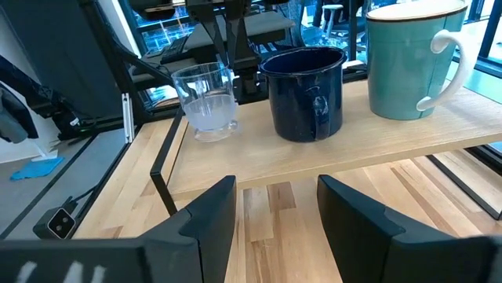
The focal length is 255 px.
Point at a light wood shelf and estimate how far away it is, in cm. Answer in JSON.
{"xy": [329, 153], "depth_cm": 28.6}
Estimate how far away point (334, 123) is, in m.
0.31
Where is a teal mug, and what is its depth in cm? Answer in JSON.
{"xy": [408, 58], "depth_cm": 26.7}
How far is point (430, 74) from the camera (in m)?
0.27
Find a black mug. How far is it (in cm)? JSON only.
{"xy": [306, 90], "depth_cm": 26.6}
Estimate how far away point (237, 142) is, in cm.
34.5
